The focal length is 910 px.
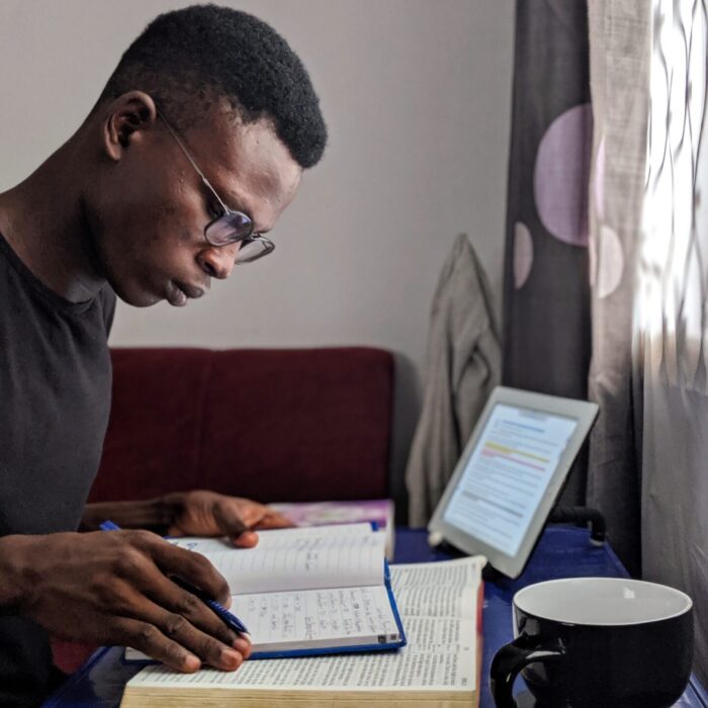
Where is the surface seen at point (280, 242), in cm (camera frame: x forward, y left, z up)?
(212, 17, 26)

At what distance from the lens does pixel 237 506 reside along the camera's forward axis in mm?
1160

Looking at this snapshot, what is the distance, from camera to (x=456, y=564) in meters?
1.10

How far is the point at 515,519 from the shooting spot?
1.17 meters

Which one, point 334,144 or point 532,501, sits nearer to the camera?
point 532,501

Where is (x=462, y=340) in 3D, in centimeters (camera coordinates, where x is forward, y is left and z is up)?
(193, -23, 3)

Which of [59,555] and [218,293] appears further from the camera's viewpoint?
[218,293]

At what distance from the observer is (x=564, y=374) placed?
148cm

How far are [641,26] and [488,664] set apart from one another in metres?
0.85

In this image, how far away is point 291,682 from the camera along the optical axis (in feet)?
2.35

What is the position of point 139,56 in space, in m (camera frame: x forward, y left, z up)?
(0.98, 0.23, 0.32)

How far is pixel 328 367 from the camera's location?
202 centimetres

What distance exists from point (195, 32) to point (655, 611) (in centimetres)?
72

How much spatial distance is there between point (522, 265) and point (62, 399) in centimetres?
84

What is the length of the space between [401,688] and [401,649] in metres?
0.09

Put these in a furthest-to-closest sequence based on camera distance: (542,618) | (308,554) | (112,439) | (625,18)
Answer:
(112,439) → (625,18) → (308,554) → (542,618)

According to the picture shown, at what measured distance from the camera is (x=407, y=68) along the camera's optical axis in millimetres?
2068

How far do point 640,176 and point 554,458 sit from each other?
42 cm

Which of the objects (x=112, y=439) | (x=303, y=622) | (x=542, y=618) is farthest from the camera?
(x=112, y=439)

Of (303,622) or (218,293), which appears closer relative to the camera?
(303,622)

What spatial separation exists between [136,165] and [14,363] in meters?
0.25

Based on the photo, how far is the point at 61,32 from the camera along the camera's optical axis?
6.88 ft

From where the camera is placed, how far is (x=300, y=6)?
2.08m
